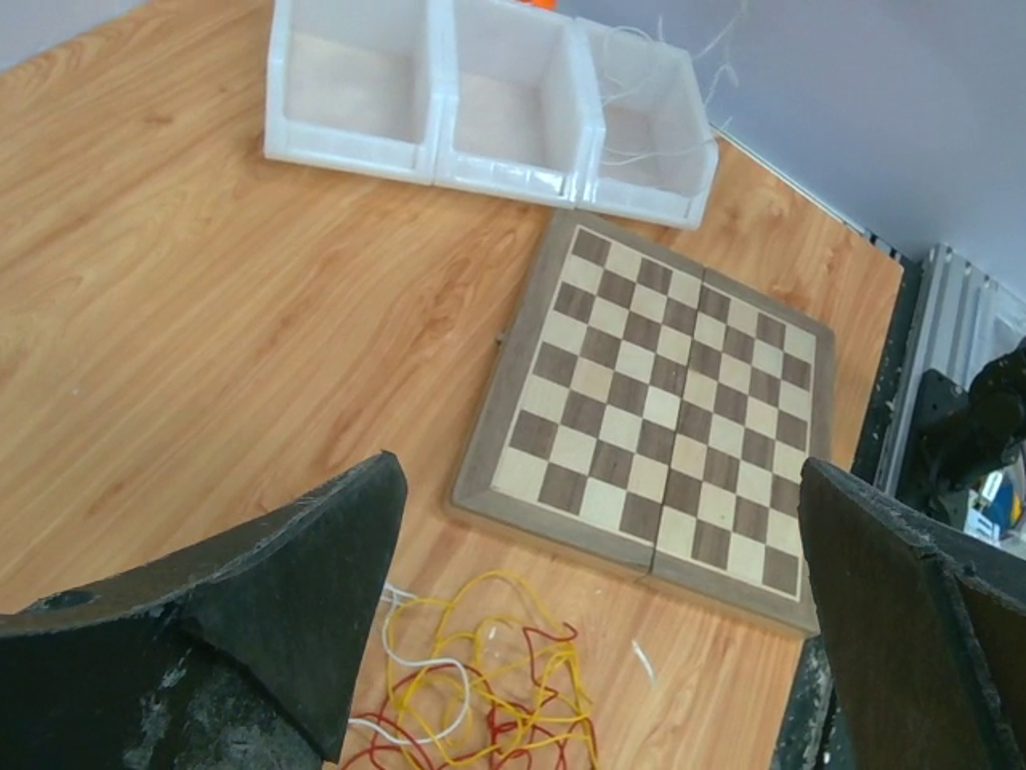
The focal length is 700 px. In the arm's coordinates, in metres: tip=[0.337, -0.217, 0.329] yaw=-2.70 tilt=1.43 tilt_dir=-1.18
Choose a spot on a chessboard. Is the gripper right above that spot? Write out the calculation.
Chessboard: pixel (654, 417)
Going straight down, the gripper lands at: (417, 675)
Error right in the image ≈ 0.149 m
Error up in the image ≈ 0.189 m
Image right, in the arm's axes = (cos(yaw), sin(yaw)) = (cos(-2.70), sin(-2.70)) = (-0.904, -0.427)
Image up, in the arm's axes = (-sin(yaw), cos(yaw)) = (0.427, -0.904)
Move = error right × image right + error up × image up = 0.149 × (-0.904, -0.427) + 0.189 × (0.427, -0.904) = (-0.054, -0.234) m
Target = tip + move = (0.337, -0.217) + (-0.054, -0.234) = (0.283, -0.451) m
Length of the move = √((-0.054)² + (-0.234)²) = 0.240 m
Lined up (within 0.02 m)? 0.240 ≥ 0.02, so no
